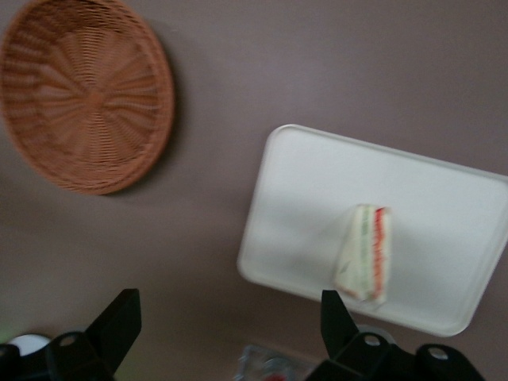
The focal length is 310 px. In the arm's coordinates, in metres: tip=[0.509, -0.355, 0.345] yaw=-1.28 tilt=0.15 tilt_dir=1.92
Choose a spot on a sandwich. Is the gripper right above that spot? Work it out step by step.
Sandwich: at (367, 255)
Going straight down, the gripper lands at: (279, 190)
Error right in the image ≈ 0.132 m
Error up in the image ≈ -0.089 m
Image right, in the arm's axes = (cos(yaw), sin(yaw)) = (cos(-1.28), sin(-1.28)) = (0.287, -0.958)
Image up, in the arm's axes = (-sin(yaw), cos(yaw)) = (0.958, 0.287)
Move = error right × image right + error up × image up = 0.132 × (0.287, -0.958) + (-0.089) × (0.958, 0.287) = (-0.047, -0.152) m
New position = tip + move = (0.509, -0.355) + (-0.047, -0.152) = (0.462, -0.507) m
Distance to move = √((-0.047)² + (-0.152)²) = 0.159 m
Lined up (within 0.02 m)? 0.159 ≥ 0.02, so no
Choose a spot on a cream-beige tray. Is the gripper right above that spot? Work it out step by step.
Cream-beige tray: at (317, 182)
Going straight down, the gripper lands at: (279, 190)
Error right in the image ≈ 0.060 m
Error up in the image ≈ 0.015 m
Image right, in the arm's axes = (cos(yaw), sin(yaw)) = (cos(-1.28), sin(-1.28)) = (0.287, -0.958)
Image up, in the arm's axes = (-sin(yaw), cos(yaw)) = (0.958, 0.287)
Move = error right × image right + error up × image up = 0.060 × (0.287, -0.958) + 0.015 × (0.958, 0.287) = (0.032, -0.053) m
New position = tip + move = (0.509, -0.355) + (0.032, -0.053) = (0.541, -0.408) m
Distance to move = √(0.032² + (-0.053)²) = 0.062 m
Lined up (within 0.02 m)? 0.062 ≥ 0.02, so no
